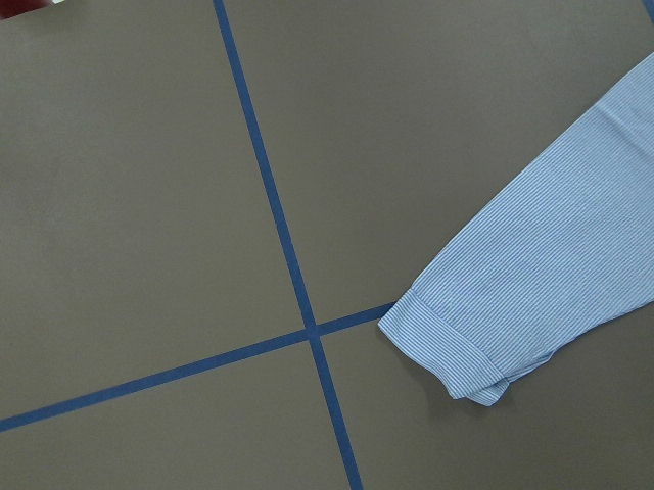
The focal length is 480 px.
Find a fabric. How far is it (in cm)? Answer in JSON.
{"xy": [553, 260], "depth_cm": 41.6}
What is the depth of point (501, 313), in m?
0.406
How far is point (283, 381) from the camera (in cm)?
41.1
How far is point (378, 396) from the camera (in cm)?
40.5
